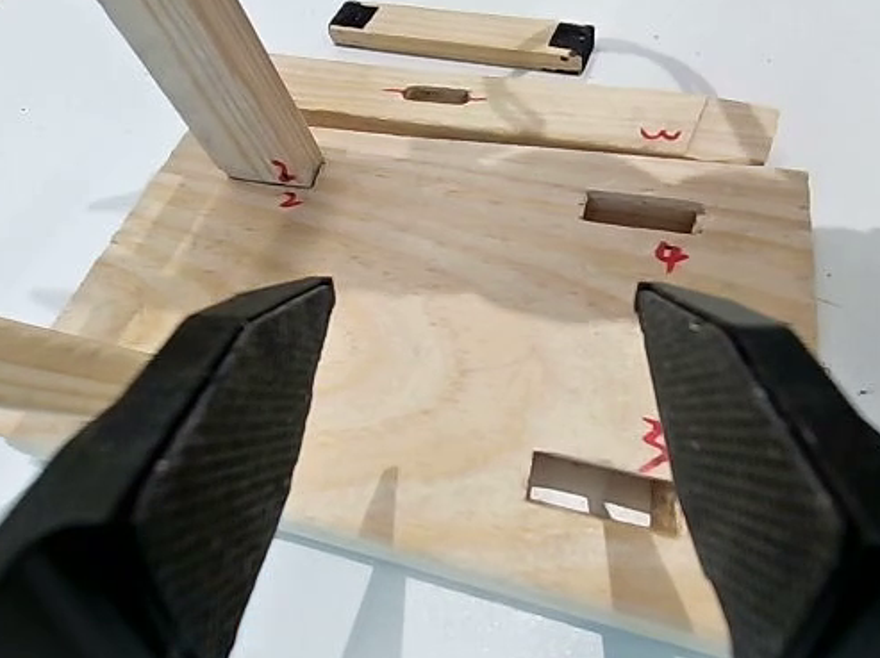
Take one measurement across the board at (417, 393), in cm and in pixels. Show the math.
Actual size ≈ 14.1 cm
Edge pixels: (373, 549), (489, 144)
Size in the image = √((489 - 373)² + (549 - 144)²) = 421 px
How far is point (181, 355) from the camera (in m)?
0.066
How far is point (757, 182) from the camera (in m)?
0.184
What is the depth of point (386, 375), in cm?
15.7
